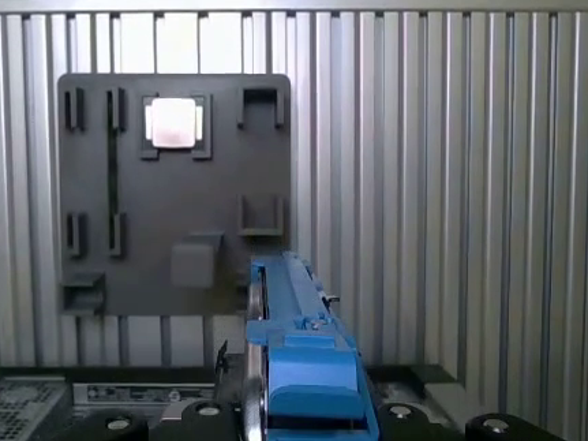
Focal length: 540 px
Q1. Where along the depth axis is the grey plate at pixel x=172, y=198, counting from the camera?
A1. 0.477 m

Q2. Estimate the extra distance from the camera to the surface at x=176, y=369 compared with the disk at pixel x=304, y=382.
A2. 0.369 m

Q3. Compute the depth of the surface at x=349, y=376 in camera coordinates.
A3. 0.115 m

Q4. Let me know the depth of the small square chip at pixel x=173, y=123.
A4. 0.465 m

